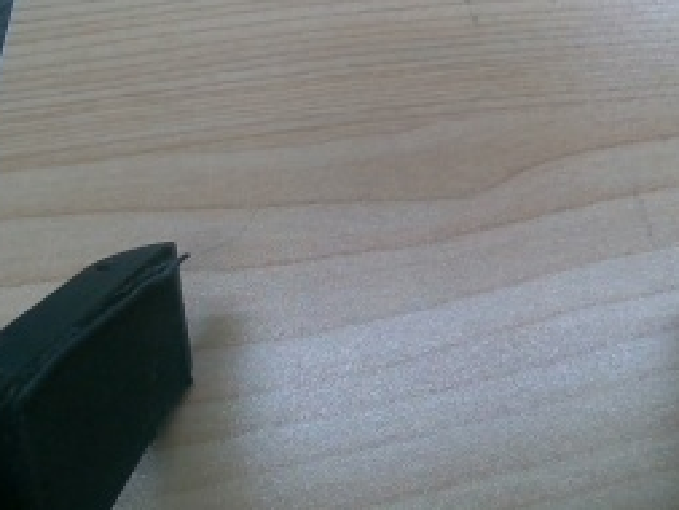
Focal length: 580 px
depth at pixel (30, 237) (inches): 4.5
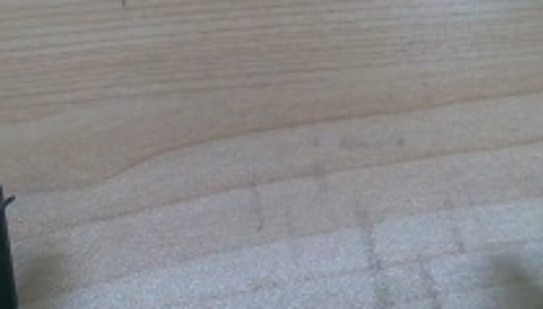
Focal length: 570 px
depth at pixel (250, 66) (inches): 5.0
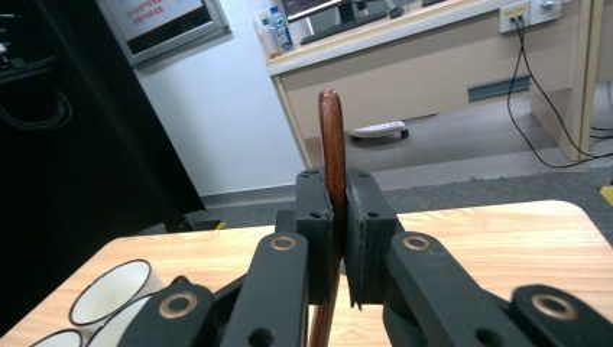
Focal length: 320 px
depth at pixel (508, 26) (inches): 42.5
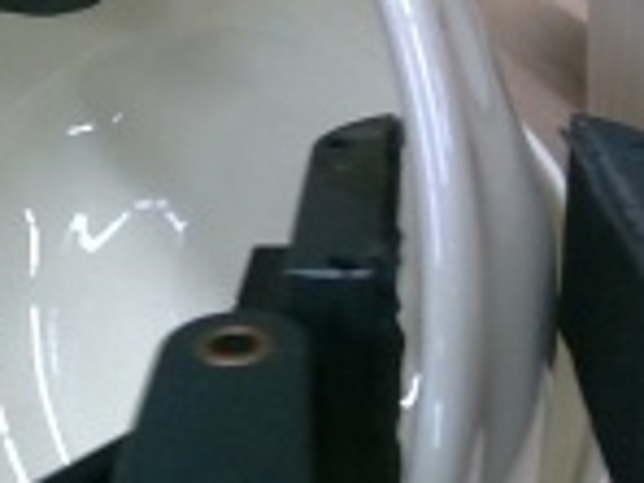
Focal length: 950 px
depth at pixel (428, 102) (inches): 2.9
